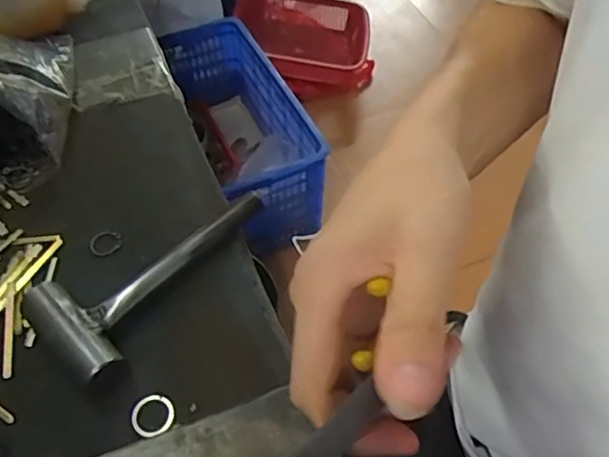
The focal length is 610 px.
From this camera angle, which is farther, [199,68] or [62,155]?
[199,68]

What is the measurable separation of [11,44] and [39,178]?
0.130 metres

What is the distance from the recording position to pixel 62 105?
0.503 m

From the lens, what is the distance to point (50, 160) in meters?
0.492

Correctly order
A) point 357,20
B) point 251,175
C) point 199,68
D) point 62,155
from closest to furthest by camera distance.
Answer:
point 62,155, point 251,175, point 199,68, point 357,20

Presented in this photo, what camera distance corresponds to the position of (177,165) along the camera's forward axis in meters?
0.500

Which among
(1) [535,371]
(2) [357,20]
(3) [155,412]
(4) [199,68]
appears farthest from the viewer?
(2) [357,20]

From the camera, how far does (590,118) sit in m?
0.287

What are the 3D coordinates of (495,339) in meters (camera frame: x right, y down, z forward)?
(0.117, 0.068, 0.370)

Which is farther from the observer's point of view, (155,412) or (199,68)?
(199,68)

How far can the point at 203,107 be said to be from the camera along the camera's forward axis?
1.465 metres

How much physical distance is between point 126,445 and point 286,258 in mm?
915

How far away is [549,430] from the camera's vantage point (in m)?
0.339

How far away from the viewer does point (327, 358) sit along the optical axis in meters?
0.243

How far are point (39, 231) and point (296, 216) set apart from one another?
790mm

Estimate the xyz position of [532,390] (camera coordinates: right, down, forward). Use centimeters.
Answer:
(12.9, 9.2, 34.3)

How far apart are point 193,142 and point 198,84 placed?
0.980 m

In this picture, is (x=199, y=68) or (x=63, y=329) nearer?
(x=63, y=329)

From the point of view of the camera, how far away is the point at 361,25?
1837 mm

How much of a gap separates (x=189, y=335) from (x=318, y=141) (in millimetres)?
822

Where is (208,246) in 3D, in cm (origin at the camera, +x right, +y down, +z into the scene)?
(-6.8, 1.3, 42.7)

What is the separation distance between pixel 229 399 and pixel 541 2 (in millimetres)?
317

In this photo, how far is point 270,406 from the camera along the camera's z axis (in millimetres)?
353
